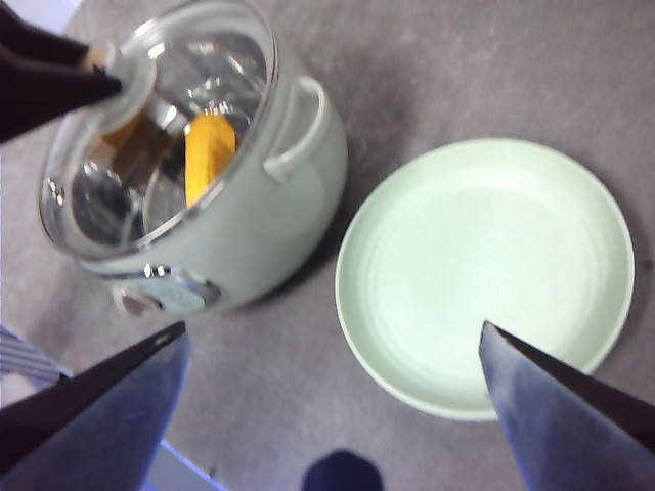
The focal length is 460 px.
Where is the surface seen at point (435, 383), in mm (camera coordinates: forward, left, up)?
(317, -68, -95)

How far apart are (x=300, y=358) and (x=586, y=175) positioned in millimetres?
253

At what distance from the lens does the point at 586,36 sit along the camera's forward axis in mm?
383

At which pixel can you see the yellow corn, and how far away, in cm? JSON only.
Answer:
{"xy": [207, 153], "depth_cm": 40.1}

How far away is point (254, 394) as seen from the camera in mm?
389

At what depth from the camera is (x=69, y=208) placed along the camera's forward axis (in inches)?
14.84

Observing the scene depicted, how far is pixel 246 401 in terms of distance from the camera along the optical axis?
38.9 cm

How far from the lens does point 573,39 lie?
1.273 feet

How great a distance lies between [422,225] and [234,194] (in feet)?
0.505

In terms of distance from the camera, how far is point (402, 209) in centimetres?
38.4

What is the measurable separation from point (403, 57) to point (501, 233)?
8.96 inches

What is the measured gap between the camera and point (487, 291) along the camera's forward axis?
33.1cm

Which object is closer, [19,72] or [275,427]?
[19,72]

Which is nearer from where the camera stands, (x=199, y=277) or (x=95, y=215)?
(x=199, y=277)

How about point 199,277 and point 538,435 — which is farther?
point 199,277

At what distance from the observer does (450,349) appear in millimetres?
325

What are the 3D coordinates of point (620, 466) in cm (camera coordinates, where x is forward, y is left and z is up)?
(6.7, -4.2, -3.3)

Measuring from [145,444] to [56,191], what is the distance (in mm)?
356
